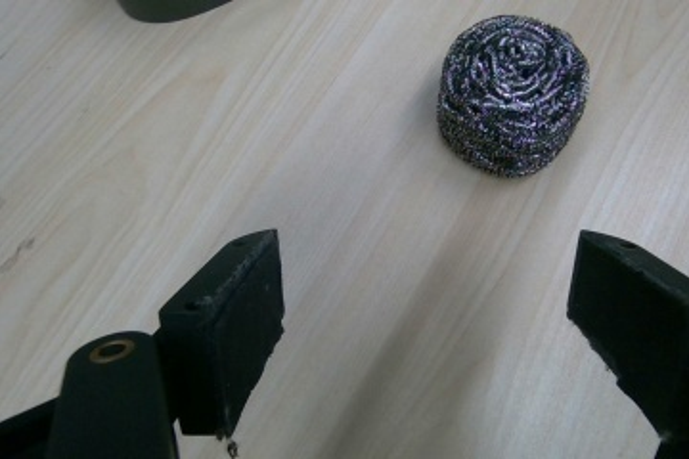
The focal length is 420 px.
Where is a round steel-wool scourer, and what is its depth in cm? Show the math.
Pixel: (515, 85)
Edge pixels: (475, 163), (544, 24)
Span in the image = √((544 - 475)² + (163 - 24)²) = 155 px
Actual span ≈ 5.8 cm
Depth = focal length × actual span / span in the image = 420 × 5.8 / 155 = 15.7 cm
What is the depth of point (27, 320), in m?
0.17
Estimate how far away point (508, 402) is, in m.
0.16
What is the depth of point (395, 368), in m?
0.16
